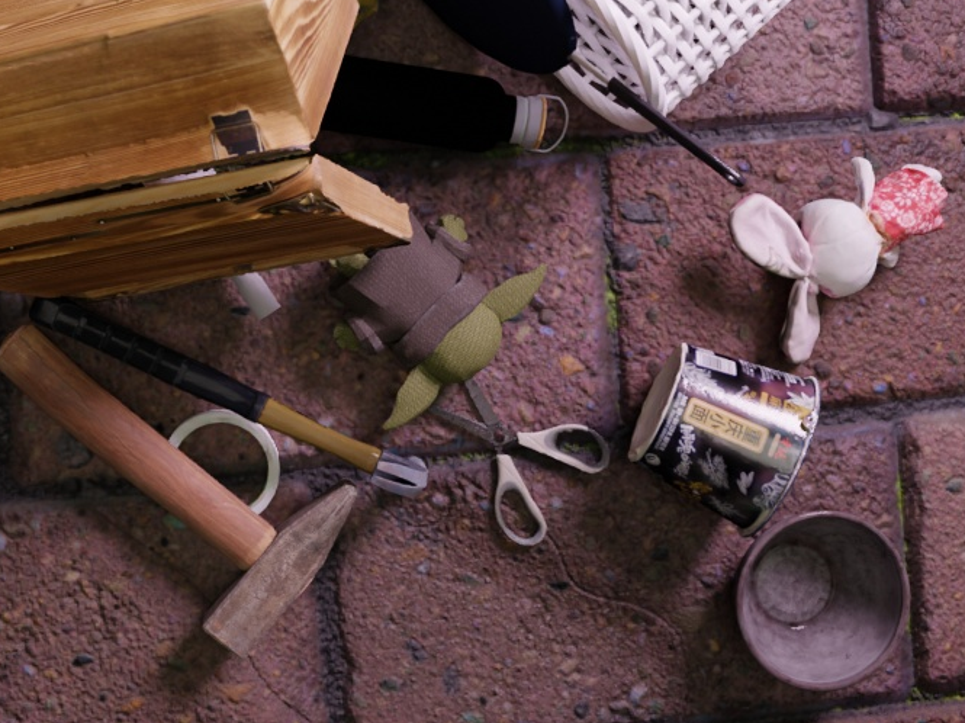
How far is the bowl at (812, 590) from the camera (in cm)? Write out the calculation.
Edge pixels: (822, 511), (822, 691)
True size across the line of sight: about 14.9 cm
Size in the image = 691 - 511 = 180 px
Focal length: about 1330 px
Distance from the camera = focal length * true size / size in the image = 1330 * 14.9 / 180 = 110.1 cm
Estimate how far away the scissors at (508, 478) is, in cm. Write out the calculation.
Edge pixels: (427, 414), (544, 515)
True size across the line of sight: about 12.7 cm
Size in the image = sqrt((544 - 427)^2 + (515 - 414)^2) = 155 px
Distance from the camera = focal length * true size / size in the image = 1330 * 12.7 / 155 = 109.0 cm
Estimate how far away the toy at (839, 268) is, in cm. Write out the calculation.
Edge pixels: (747, 257), (941, 173)
True size across the line of sight: about 17.4 cm
Size in the image = sqrt((941 - 747)^2 + (257 - 173)^2) = 211 px
Distance from the camera = focal length * true size / size in the image = 1330 * 17.4 / 211 = 109.7 cm
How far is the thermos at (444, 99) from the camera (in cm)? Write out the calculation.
Edge pixels: (331, 94), (567, 130)
True size across the line of sight: about 19.0 cm
Size in the image = sqrt((567 - 331)^2 + (130 - 94)^2) = 239 px
Distance from the camera = focal length * true size / size in the image = 1330 * 19.0 / 239 = 105.7 cm
